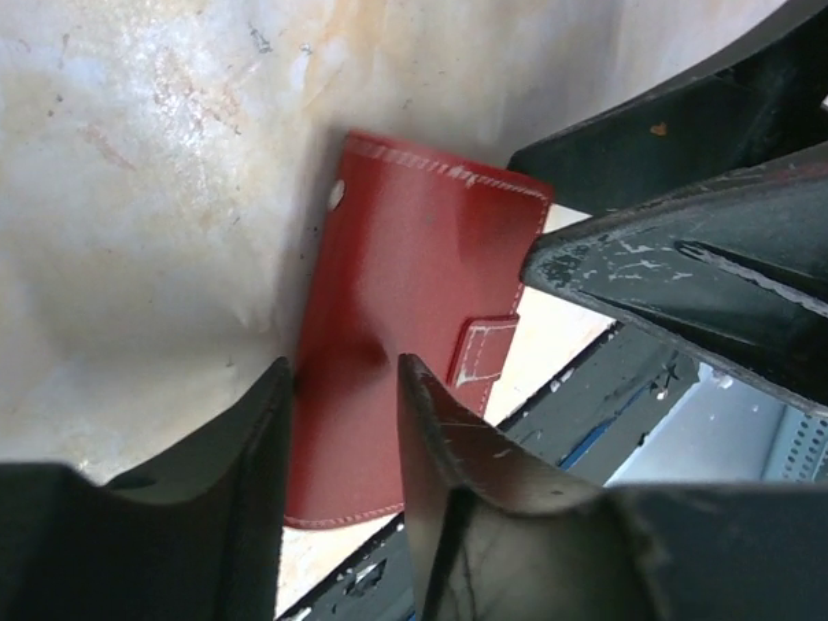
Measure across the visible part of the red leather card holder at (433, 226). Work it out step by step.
Actual size ≈ 10.5 cm
Opposite edges: (350, 522), (452, 155)
Size in the image = √((452 - 350)² + (522 - 155)²) = 381 px
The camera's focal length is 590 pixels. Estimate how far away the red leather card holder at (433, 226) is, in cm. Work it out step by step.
Depth = focal length · actual size / size in the image = 590 · 10.5 / 381 = 16.3 cm
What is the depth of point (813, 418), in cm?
65.4
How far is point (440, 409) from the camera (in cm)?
10.8
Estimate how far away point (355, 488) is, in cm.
16.7
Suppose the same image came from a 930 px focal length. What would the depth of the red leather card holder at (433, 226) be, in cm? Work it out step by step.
Depth = focal length · actual size / size in the image = 930 · 10.5 / 381 = 25.6 cm
